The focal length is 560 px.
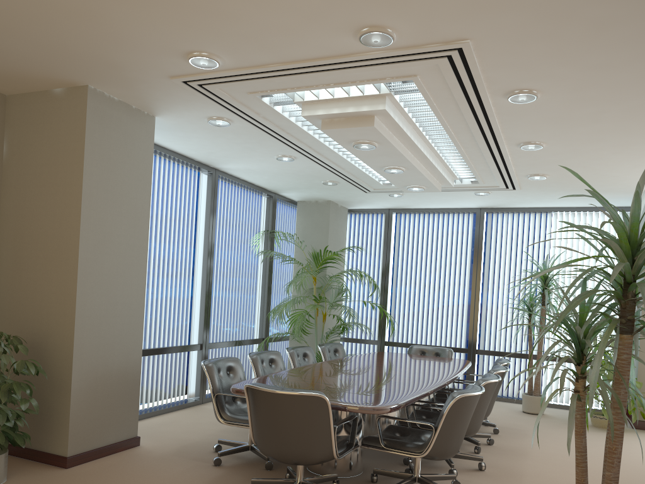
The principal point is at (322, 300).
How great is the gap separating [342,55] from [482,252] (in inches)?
233

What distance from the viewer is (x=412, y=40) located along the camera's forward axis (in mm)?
3324

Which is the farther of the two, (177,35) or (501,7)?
(177,35)

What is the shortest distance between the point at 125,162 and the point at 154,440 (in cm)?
260

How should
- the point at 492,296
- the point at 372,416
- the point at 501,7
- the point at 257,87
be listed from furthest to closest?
1. the point at 492,296
2. the point at 372,416
3. the point at 257,87
4. the point at 501,7

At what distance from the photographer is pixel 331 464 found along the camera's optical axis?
15.0 feet

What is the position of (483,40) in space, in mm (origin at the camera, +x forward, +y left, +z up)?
(3270, -948, 1533)

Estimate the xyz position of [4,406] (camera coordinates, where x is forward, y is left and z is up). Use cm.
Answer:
(400, 229, -76)

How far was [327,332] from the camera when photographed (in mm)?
9204

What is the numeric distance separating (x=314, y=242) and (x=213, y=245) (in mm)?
2295

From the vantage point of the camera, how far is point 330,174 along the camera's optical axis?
23.3 feet

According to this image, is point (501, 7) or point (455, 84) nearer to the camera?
point (501, 7)

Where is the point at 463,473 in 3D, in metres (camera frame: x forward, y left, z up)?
(4.89, -1.24, -1.52)

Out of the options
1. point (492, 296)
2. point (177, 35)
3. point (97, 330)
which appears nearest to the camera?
point (177, 35)

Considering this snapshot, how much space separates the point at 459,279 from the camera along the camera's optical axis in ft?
30.0

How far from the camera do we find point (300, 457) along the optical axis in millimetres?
3759

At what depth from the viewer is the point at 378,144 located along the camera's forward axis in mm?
4936

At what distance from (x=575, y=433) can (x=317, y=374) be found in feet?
10.6

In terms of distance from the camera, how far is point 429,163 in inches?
230

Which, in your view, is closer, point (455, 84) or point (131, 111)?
point (455, 84)

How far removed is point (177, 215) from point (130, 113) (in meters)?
1.94

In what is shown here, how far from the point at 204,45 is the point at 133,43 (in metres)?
0.47

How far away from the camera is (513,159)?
584 centimetres
